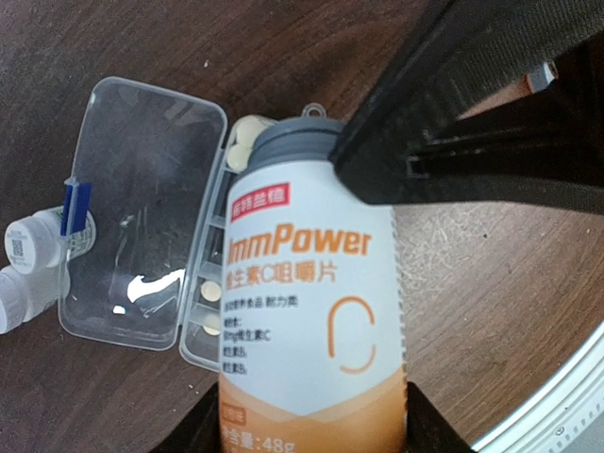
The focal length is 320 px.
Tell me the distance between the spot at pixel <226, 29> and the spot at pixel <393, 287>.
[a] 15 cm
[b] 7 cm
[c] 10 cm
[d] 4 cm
a
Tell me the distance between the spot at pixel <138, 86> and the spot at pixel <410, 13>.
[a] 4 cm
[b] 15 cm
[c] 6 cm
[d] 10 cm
b
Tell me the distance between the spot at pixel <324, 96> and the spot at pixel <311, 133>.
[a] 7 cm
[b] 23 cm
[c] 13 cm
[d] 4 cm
a
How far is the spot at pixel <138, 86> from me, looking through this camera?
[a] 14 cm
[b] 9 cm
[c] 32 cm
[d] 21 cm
a
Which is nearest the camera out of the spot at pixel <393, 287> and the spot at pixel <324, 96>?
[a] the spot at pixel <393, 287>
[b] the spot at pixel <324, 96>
a
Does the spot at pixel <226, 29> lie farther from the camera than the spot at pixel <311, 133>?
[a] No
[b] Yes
b
